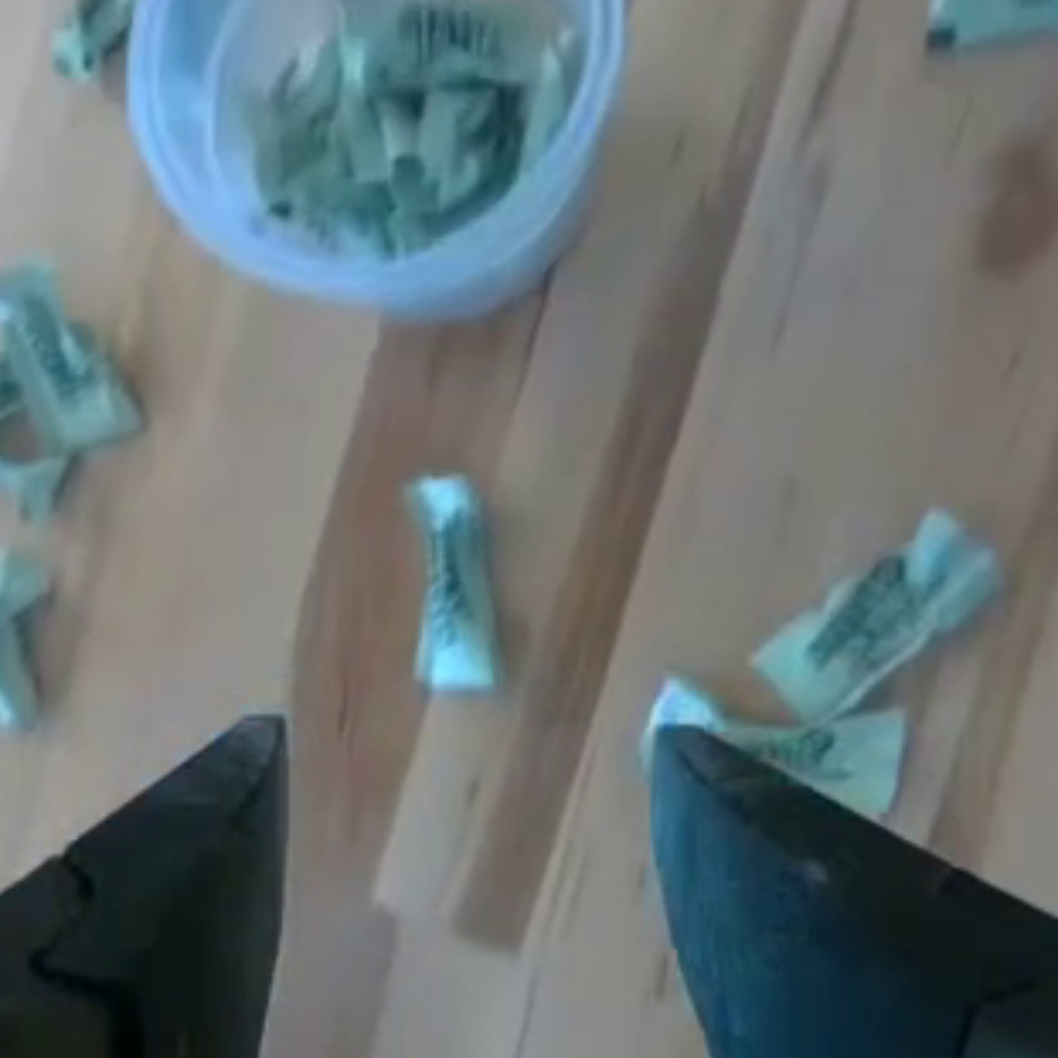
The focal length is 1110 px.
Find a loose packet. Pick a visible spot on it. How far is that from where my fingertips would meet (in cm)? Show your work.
Where the fingertips would meet: at (487, 785), depth ~ 11.0 cm
Loose packet: at (447, 583), depth ~ 29.9 cm
Forward = object depth - fingertip depth = 29.9 - 11.0 = 18.9 cm
Right of the fingertips ~ 0.7 cm
Down from the fingertips ~ -2.2 cm
Total distance = sqrt(forward**2 + right**2 + down**2) = sqrt(18.9**2 + 0.7**2 + (-2.2)**2) = 19.0 cm
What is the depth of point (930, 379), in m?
0.279
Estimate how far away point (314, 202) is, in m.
0.257
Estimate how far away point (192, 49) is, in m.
0.247
